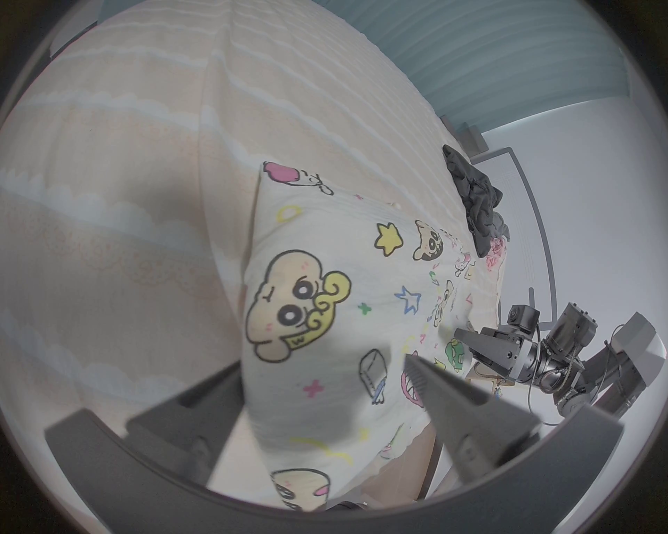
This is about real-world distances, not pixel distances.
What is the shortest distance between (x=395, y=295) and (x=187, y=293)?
114 mm

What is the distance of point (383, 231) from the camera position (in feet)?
0.33

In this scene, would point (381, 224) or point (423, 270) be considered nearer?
point (381, 224)

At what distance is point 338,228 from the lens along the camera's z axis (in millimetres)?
88

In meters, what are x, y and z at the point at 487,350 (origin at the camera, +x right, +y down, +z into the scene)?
(0.152, 0.082, 0.133)

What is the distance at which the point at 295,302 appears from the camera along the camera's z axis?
0.233 ft

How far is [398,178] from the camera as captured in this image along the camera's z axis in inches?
9.03

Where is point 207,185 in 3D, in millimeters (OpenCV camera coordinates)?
(-70, -45, 83)

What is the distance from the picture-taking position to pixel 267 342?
65 mm

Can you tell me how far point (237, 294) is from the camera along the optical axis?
87 mm

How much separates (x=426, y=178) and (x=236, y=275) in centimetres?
38.6

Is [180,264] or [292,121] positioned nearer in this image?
[180,264]

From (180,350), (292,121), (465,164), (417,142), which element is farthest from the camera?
(465,164)

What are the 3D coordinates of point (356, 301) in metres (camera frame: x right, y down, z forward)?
(0.011, 0.017, 0.087)

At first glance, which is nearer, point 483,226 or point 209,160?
point 209,160

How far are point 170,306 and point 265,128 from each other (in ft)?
0.44

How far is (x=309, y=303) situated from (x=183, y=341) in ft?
0.21

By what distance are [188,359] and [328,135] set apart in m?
0.21

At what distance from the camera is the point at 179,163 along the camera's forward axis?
73 mm

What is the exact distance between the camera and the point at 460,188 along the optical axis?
0.54 meters

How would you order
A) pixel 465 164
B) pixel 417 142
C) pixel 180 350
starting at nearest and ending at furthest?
1. pixel 180 350
2. pixel 417 142
3. pixel 465 164

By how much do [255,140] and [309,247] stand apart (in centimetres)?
9.7

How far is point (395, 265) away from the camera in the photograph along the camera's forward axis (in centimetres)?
10.8
